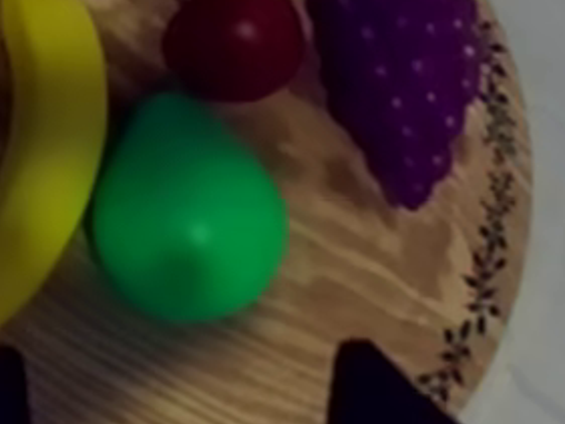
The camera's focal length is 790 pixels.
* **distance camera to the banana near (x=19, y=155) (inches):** 9.1
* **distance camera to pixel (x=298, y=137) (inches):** 12.4
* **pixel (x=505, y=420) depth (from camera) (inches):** 14.8
